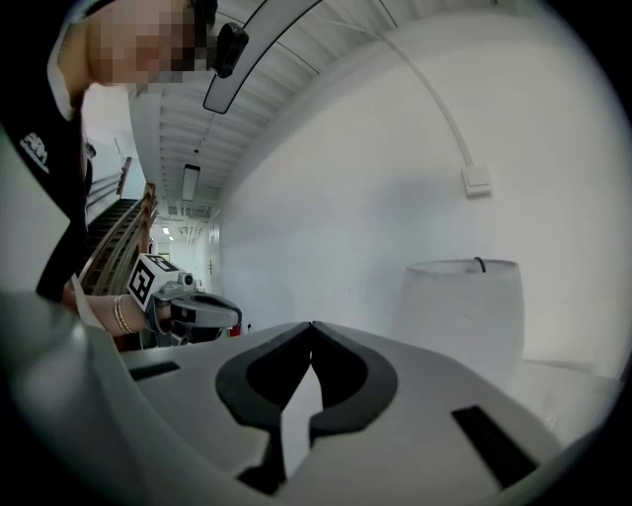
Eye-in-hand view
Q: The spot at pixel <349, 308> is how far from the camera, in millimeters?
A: Maybe 671 mm.
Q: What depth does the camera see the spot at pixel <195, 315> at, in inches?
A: I'd estimate 6.4 in.
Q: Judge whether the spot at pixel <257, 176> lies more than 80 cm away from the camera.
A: Yes
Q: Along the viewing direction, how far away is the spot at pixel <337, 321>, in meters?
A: Somewhere near 0.714 m.
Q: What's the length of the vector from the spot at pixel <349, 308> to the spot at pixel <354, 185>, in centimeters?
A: About 58.2 cm apart.
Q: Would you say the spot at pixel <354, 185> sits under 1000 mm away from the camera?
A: Yes
